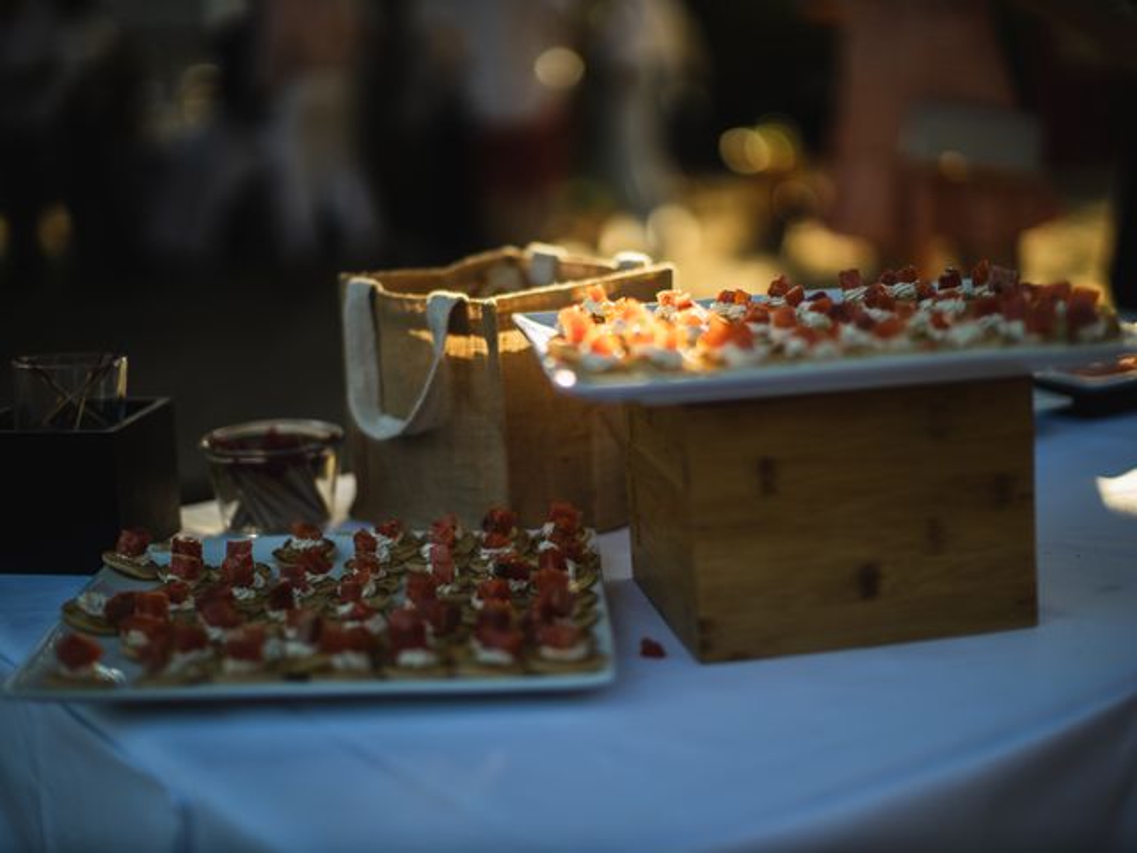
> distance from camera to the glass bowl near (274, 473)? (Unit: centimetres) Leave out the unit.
157.7
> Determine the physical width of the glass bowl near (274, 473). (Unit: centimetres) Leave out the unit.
9.3
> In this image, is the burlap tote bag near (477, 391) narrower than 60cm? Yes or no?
Yes
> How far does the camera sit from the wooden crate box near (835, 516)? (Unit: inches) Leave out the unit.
51.7
